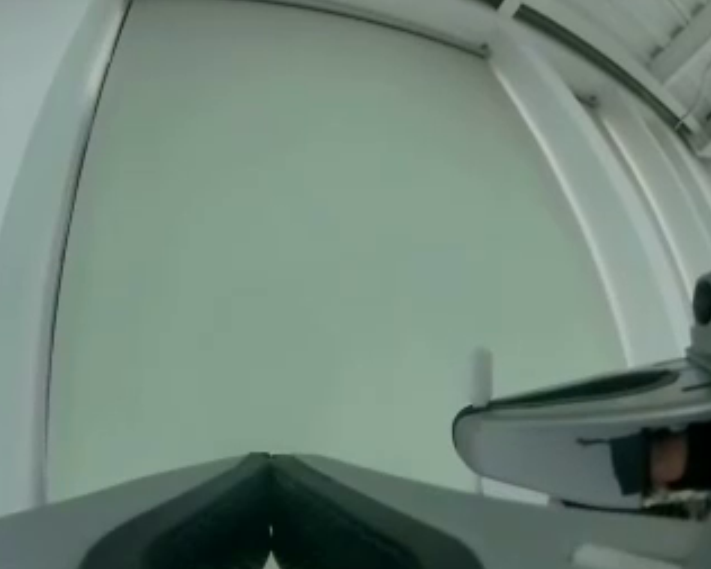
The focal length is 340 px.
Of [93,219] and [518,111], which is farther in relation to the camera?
[518,111]

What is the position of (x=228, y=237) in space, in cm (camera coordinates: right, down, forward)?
(-23.0, -8.9, 59.0)

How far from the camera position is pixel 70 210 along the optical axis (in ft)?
1.569

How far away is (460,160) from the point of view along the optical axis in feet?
3.248

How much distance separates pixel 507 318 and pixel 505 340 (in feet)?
0.193

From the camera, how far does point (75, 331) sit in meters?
0.412

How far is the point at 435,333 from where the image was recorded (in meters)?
0.692

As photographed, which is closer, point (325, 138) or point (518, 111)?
point (325, 138)

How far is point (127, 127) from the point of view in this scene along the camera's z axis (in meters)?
0.597

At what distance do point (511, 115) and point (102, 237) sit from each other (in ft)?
4.870

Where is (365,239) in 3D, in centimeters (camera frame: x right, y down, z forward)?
(2.2, -9.4, 71.5)

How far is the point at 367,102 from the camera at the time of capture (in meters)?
0.939

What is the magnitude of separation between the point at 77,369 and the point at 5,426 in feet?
0.468

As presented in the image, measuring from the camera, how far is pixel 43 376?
0.360 metres

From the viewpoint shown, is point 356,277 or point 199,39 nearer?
point 356,277

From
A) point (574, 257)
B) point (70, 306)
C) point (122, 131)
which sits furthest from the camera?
point (574, 257)

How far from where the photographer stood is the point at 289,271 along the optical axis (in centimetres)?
61.4

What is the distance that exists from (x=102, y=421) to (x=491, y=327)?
2.556 ft

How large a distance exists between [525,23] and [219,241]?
1991 mm

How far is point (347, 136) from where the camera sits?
2.747 ft

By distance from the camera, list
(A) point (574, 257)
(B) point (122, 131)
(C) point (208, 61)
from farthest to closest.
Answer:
(A) point (574, 257) > (C) point (208, 61) > (B) point (122, 131)

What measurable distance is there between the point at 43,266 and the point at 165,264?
0.209 metres

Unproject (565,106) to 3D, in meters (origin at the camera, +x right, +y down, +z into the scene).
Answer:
(0.854, -0.684, 1.222)
